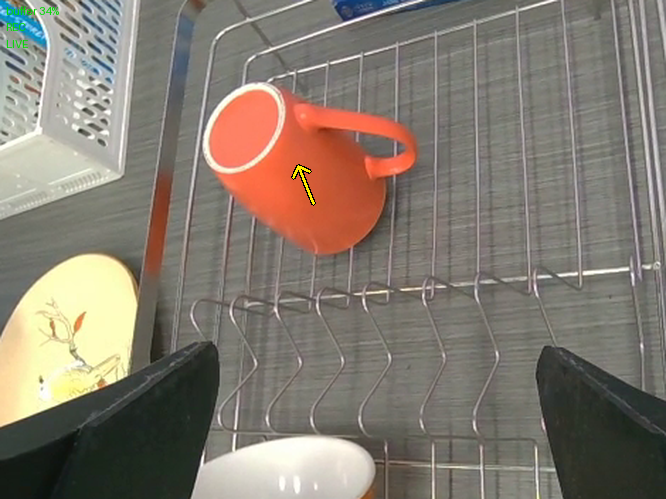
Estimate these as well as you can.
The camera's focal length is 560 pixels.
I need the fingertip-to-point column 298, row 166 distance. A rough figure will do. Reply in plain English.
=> Around 187 mm, I'd say.
